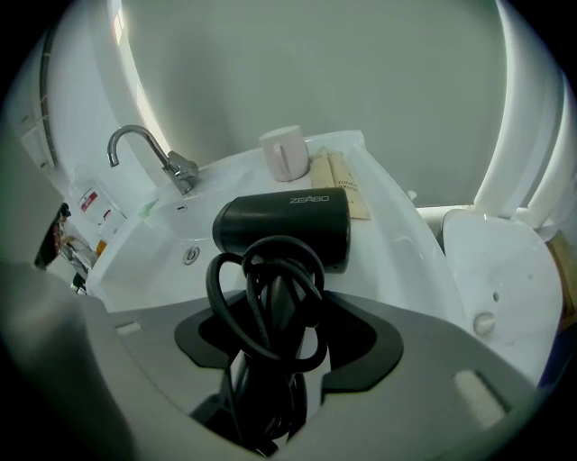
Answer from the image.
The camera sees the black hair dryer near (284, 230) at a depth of 11.1 cm.
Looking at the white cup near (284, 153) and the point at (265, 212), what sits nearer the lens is the point at (265, 212).
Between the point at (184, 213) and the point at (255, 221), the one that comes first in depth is the point at (255, 221).
